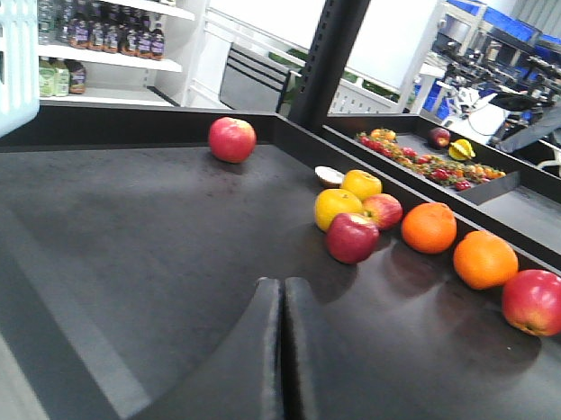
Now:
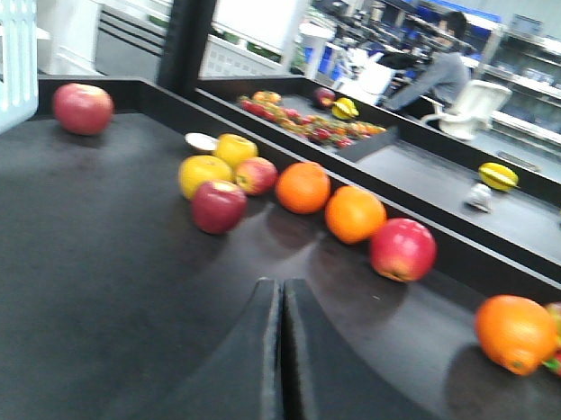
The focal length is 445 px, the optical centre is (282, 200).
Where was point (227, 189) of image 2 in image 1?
[361, 222]
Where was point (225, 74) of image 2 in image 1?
[341, 110]
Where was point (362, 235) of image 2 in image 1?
[493, 282]
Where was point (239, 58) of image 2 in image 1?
[355, 95]
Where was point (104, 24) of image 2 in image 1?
[232, 60]
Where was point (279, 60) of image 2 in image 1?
[395, 99]
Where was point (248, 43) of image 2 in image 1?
[364, 81]
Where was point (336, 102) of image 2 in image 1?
[453, 143]
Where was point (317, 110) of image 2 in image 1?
[432, 149]
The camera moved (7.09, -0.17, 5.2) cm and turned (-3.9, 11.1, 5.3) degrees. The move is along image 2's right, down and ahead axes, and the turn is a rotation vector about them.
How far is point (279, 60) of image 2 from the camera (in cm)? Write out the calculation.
Match in image 1: (395, 99)
Lens distortion: small
Corrected for the turn = (395, 99) rotated by (3.9, -11.1, -5.3) degrees = (297, 64)
Disparity in x = 297 − 279 = 18 px
Pixels from centre = 297 − 282 = 15 px
Depth = (focal length × move right − pixels from centre × move ahead) ÷ disparity = (445 × 7.09 − 15 × 5.2) ÷ 18 = (3155.05 − 78) ÷ 18 = 3077.05 ÷ 18 = 170.9 cm
